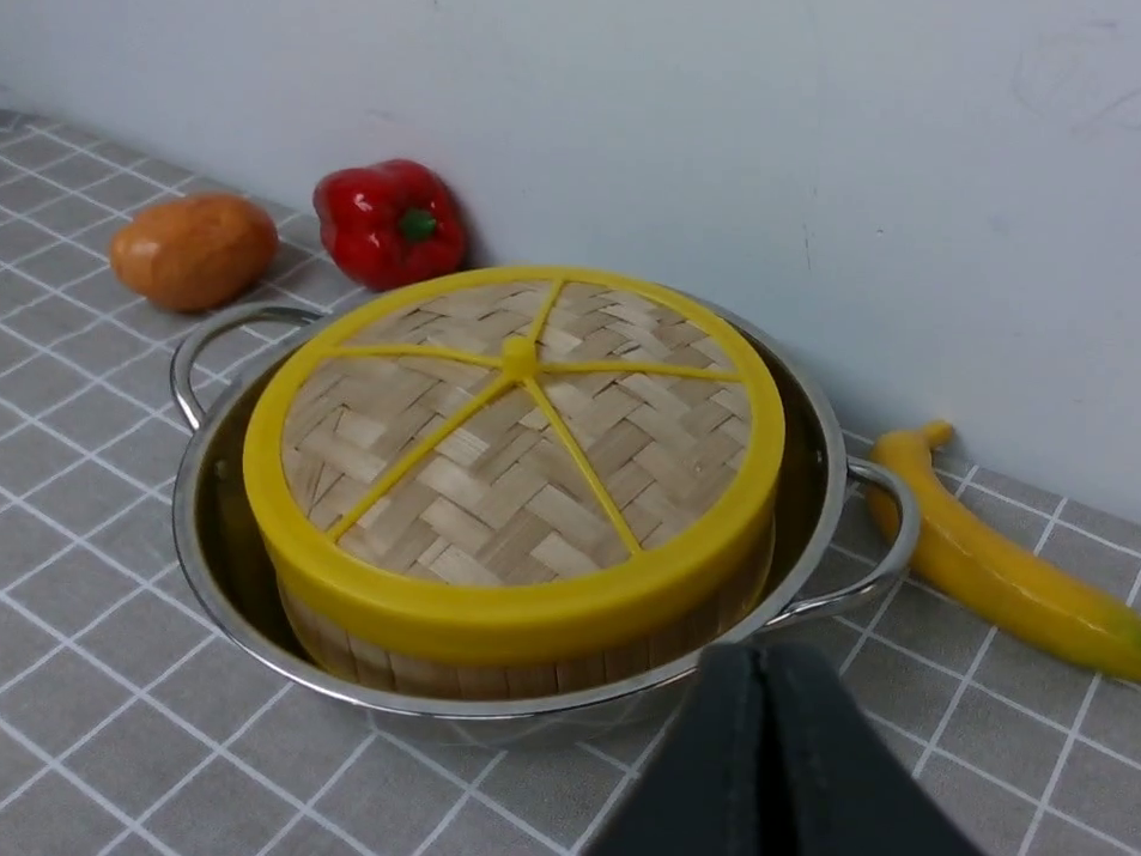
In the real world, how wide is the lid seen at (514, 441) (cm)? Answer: 21.1 centimeters
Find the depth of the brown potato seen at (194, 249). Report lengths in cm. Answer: 63.3 centimeters
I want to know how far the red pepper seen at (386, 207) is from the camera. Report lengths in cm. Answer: 64.3 centimeters
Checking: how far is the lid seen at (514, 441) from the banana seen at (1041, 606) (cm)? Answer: 23.4 centimeters
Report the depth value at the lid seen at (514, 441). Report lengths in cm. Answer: 43.6 centimeters
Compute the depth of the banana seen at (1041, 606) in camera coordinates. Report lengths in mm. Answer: 467 millimeters
